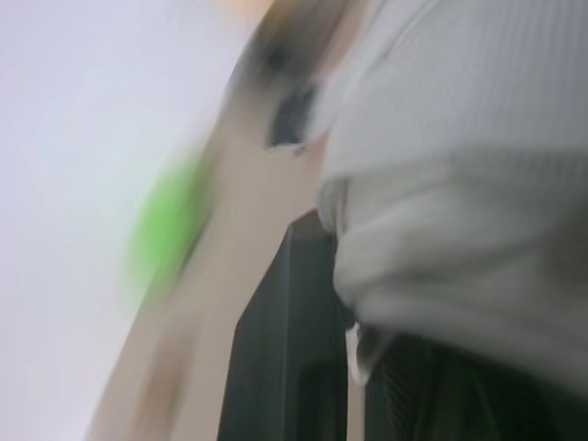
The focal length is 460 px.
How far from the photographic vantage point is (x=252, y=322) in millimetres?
67

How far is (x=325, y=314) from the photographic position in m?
0.065

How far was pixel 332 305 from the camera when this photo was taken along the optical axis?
0.066 meters

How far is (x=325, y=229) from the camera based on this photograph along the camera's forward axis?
6.9cm

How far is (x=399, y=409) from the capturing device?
0.067 metres

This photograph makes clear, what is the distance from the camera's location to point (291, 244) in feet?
0.229

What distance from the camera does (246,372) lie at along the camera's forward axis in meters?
0.063

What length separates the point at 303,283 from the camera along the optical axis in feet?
0.221
